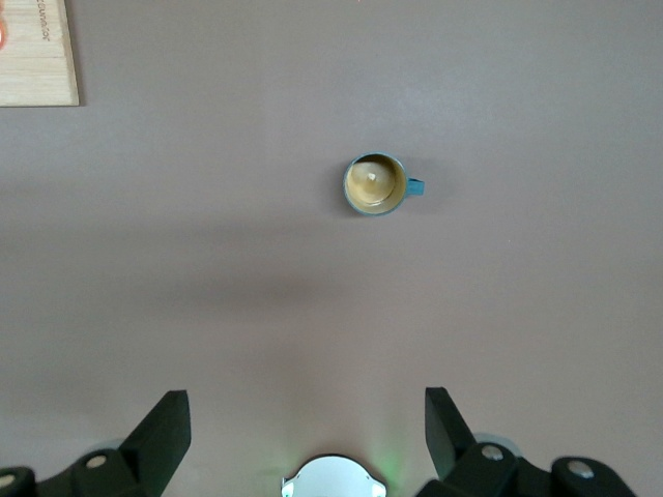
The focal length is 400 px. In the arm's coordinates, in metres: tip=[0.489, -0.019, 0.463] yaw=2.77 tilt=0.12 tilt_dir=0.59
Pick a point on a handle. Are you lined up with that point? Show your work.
Handle: pixel (415, 186)
Where the gripper would land: (344, 224)
Error right in the image ~ 0.097 m
Error up in the image ~ 0.062 m
Image right, in the arm's axes = (cos(yaw), sin(yaw)) = (cos(2.77), sin(2.77)) = (-0.932, 0.363)
Image up, in the arm's axes = (-sin(yaw), cos(yaw)) = (-0.363, -0.932)
Move = error right * image right + error up * image up = 0.097 * (-0.932, 0.363) + 0.062 * (-0.363, -0.932) = (-0.113, -0.023) m
Goal = tip + move = (0.489, -0.019) + (-0.113, -0.023) = (0.376, -0.042) m
Length of the move = sqrt((-0.113)**2 + (-0.023)**2) = 0.115 m
Lined up (within 0.02 m)? 0.115 >= 0.02, so no
